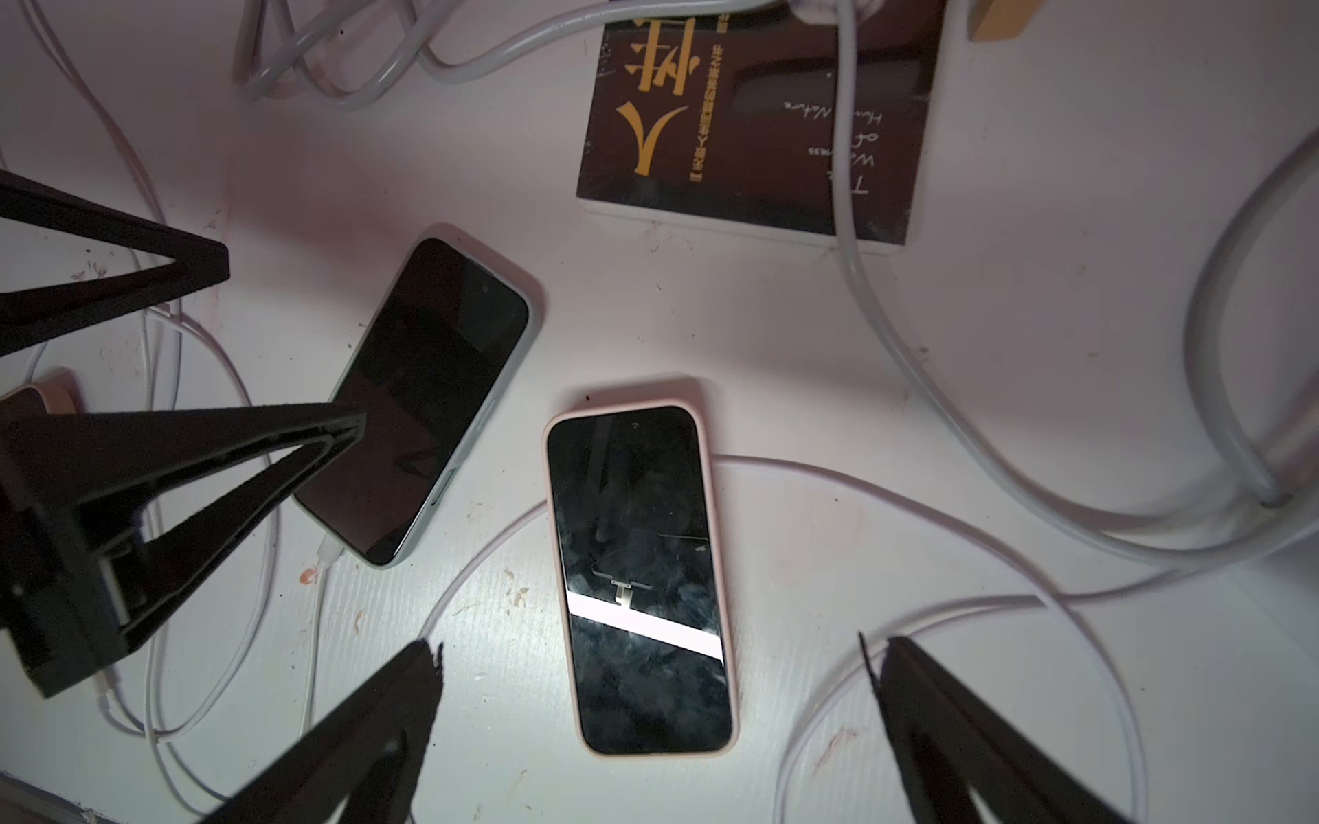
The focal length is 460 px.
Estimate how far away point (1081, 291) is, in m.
0.197
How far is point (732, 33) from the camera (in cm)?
20.4
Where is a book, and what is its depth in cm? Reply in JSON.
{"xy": [707, 141], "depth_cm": 20.5}
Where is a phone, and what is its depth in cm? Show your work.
Position in the image: (643, 602)
Endpoints: (620, 406), (661, 753)
Apparent size = √((661 − 620)² + (753 − 406)²) = 349 px
Real size ≈ 14.7 cm
Depth = focal length × real size ÷ apparent size = 460 × 14.7 ÷ 349 = 19.4 cm
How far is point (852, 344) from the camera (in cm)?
20.9
